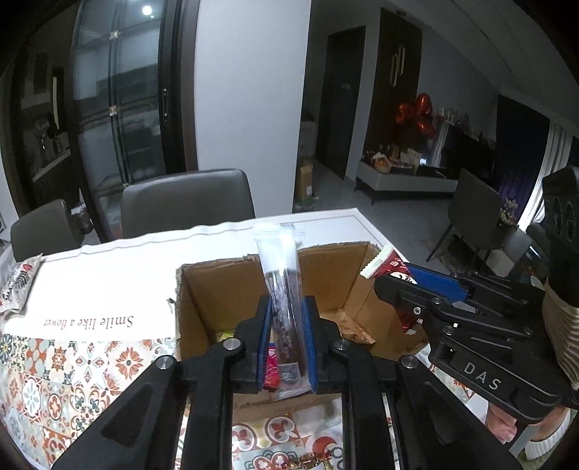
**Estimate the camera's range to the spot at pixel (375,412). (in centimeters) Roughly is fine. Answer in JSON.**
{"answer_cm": 5}

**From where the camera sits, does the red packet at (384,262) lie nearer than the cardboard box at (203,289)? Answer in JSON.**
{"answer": true}

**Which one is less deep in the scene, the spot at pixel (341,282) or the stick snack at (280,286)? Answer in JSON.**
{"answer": "stick snack at (280,286)"}

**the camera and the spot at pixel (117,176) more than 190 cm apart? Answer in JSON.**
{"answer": false}

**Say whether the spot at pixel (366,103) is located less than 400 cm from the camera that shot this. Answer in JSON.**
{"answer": true}

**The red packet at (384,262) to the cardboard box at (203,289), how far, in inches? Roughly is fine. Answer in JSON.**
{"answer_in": 8}

